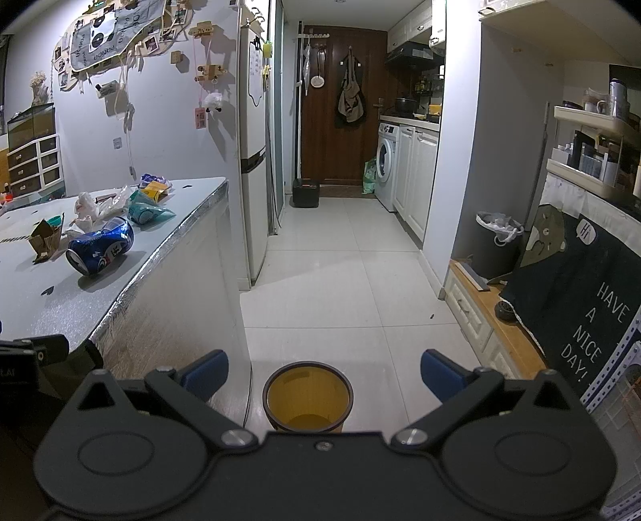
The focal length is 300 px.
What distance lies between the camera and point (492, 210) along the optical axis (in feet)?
4.243

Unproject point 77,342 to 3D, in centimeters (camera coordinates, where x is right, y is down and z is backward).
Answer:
(-26.1, 6.7, -22.5)

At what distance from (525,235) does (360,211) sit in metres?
1.755

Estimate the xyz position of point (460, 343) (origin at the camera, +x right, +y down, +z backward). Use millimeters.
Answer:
(634, 310, -1298)

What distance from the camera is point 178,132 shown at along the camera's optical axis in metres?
1.141

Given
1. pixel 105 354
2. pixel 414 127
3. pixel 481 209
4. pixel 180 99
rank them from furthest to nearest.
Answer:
pixel 414 127 → pixel 481 209 → pixel 180 99 → pixel 105 354

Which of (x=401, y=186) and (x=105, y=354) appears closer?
(x=105, y=354)

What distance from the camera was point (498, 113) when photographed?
104.9 centimetres

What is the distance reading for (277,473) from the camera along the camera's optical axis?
4.6 centimetres

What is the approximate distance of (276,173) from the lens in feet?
6.899

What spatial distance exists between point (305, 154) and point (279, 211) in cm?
111.0

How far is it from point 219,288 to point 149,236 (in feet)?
0.976

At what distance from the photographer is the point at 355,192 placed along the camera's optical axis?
3.251 meters

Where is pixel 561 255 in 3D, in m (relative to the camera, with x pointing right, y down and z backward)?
(0.790, -0.078, -0.774)

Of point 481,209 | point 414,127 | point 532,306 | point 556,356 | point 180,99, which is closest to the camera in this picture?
point 556,356

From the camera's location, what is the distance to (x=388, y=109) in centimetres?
293.8

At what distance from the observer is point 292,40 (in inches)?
89.08

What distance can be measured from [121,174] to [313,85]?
2369 mm

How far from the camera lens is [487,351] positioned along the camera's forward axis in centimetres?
110.6

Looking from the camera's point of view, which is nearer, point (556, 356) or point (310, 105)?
point (556, 356)

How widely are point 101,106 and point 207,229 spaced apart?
122.8cm

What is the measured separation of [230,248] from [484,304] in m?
1.022

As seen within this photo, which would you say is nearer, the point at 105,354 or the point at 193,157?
the point at 105,354
